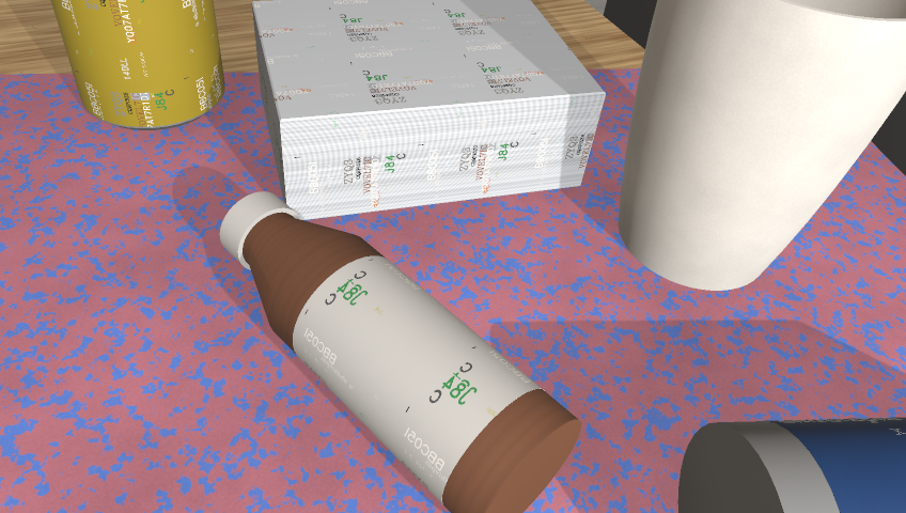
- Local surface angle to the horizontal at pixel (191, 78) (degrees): 90
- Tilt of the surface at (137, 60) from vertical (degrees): 0
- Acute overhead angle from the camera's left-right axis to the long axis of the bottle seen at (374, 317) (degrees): 46
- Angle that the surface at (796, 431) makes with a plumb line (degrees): 56
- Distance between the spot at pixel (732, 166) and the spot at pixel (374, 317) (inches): 5.8
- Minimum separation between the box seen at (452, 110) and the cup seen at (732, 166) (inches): 0.6
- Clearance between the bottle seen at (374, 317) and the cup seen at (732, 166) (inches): 4.2
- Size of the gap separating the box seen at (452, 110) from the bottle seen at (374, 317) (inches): 0.7
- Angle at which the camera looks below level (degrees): 44
